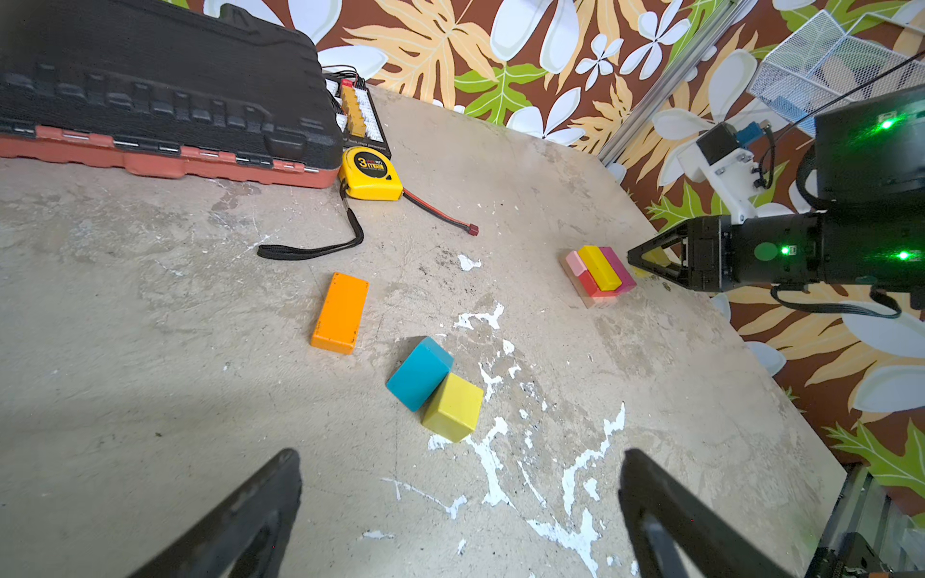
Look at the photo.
[request] If I drew a straight line from the yellow cube at pixel x=451, y=416 to the yellow brick at pixel x=608, y=282, how long would it be?
Options: 95 millimeters | 160 millimeters | 450 millimeters | 268 millimeters
[reply] 268 millimeters
[request] Report the depth value at the yellow brick at pixel x=608, y=282.
Options: 392 millimeters | 207 millimeters
[reply] 392 millimeters
[request] Jaw opening for the yellow cube at pixel x=451, y=416?
Options: 14 millimeters | 34 millimeters | 22 millimeters | 54 millimeters
[reply] 34 millimeters
[request] The yellow cube at pixel x=451, y=416 is how far from the camera?
Options: 92 millimeters | 142 millimeters | 218 millimeters | 60 millimeters
[reply] 218 millimeters
